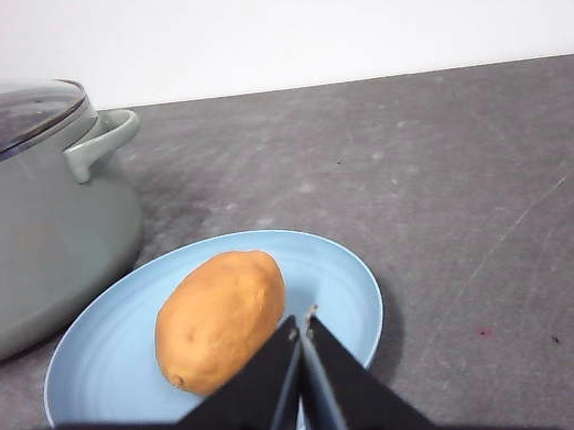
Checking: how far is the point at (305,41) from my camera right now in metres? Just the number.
0.755
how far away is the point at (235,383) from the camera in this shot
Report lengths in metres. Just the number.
0.091
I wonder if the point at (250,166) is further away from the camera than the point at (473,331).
Yes.
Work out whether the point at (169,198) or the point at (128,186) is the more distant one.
point at (169,198)
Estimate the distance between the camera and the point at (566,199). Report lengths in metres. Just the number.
0.373
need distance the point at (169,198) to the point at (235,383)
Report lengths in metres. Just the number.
0.455
